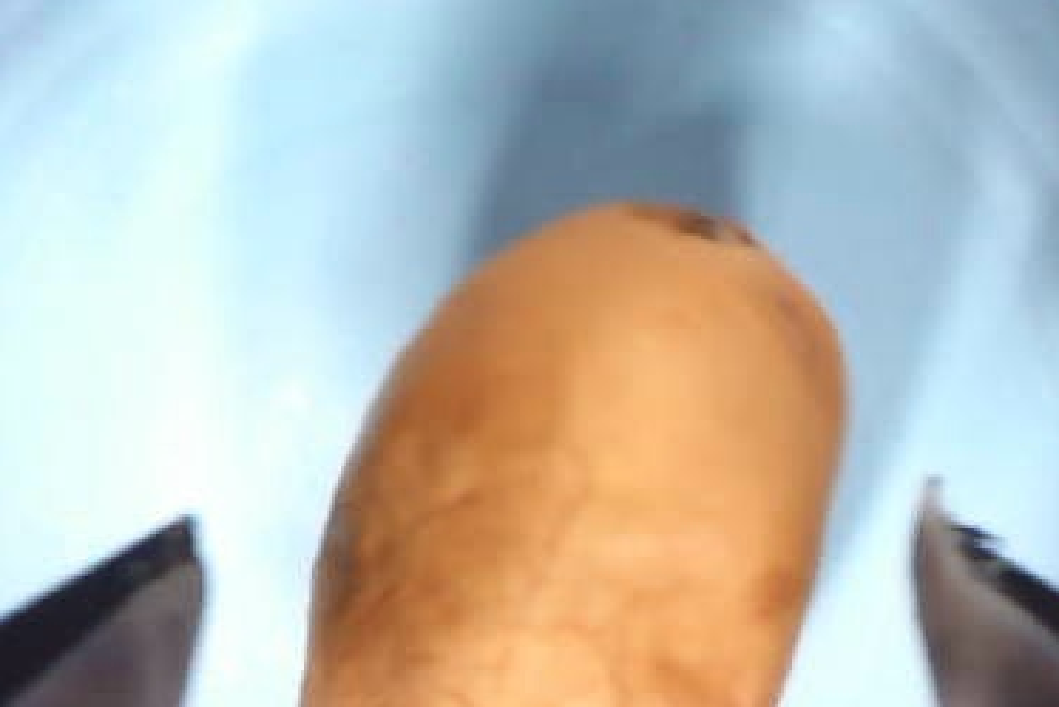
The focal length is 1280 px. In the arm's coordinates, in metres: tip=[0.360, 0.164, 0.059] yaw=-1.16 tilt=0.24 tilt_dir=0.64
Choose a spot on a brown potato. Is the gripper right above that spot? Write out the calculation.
Brown potato: pixel (563, 574)
Where the gripper would land: (564, 549)
Gap right in the image ≈ 0.001 m
Gap up in the image ≈ 0.002 m
Image right, in the arm's axes = (cos(yaw), sin(yaw)) = (cos(-1.16), sin(-1.16)) = (0.399, -0.917)
Image up, in the arm's axes = (-sin(yaw), cos(yaw)) = (0.917, 0.399)
Move = gap right × image right + gap up × image up = 0.001 × (0.399, -0.917) + 0.002 × (0.917, 0.399) = (0.002, 0.000) m
New position = tip + move = (0.360, 0.164) + (0.002, 0.000) = (0.362, 0.164) m
Distance to move = √(0.002² + 0.000²) = 0.002 m
Lined up (within 0.02 m)? 0.002 < 0.02, so yes
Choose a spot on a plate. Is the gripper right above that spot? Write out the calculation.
Plate: pixel (83, 214)
Where the gripper would land: (564, 549)
Gap right in the image ≈ -0.066 m
Gap up in the image ≈ 0.031 m
Image right, in the arm's axes = (cos(yaw), sin(yaw)) = (cos(-1.16), sin(-1.16)) = (0.399, -0.917)
Image up, in the arm's axes = (-sin(yaw), cos(yaw)) = (0.917, 0.399)
Move = gap right × image right + gap up × image up = -0.066 × (0.399, -0.917) + 0.031 × (0.917, 0.399) = (0.002, 0.073) m
New position = tip + move = (0.360, 0.164) + (0.002, 0.073) = (0.362, 0.237) m
Distance to move = √(0.002² + 0.073²) = 0.073 m
Lined up (within 0.02 m)? 0.073 ≥ 0.02, so no
